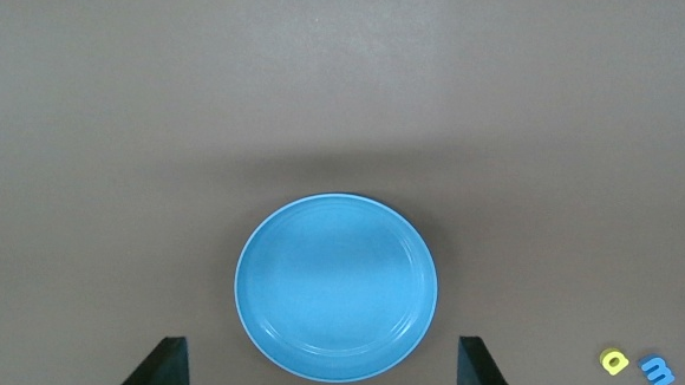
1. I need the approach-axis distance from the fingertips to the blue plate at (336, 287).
294mm
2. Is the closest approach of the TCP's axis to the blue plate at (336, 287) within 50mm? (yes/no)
No
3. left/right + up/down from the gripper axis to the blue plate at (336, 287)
8mm left / 79mm down
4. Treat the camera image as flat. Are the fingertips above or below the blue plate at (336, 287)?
Below
